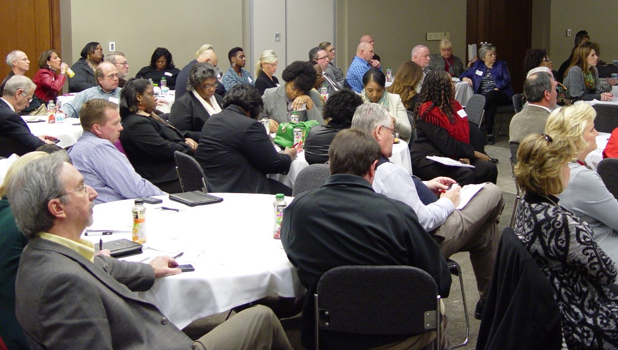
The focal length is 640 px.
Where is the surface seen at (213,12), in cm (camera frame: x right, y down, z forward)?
(-157, -267, 1048)

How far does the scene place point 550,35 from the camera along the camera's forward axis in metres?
13.7

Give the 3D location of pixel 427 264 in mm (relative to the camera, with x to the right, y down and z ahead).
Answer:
(435, 327, 2342)

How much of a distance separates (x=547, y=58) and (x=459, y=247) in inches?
260

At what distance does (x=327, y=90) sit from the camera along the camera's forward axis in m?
7.85

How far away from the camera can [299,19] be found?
37.0 feet

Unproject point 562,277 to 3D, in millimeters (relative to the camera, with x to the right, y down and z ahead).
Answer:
(921, 375, 2320)

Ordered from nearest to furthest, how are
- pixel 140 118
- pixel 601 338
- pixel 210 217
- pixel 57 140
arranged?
1. pixel 601 338
2. pixel 210 217
3. pixel 140 118
4. pixel 57 140

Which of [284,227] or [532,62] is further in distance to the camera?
[532,62]

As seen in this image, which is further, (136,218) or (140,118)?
(140,118)

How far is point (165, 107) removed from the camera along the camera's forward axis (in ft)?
24.6

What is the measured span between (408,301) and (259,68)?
232 inches

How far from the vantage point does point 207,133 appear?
431cm

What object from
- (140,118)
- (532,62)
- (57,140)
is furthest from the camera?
(532,62)

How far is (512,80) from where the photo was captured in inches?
528

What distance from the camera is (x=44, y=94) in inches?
312

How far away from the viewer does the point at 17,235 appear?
209 cm

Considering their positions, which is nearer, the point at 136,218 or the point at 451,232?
the point at 136,218

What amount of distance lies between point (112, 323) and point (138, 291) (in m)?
0.49

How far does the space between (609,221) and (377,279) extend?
4.23 feet

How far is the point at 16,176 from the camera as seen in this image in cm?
189

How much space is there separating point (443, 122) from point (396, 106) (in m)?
1.02

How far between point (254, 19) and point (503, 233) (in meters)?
9.08
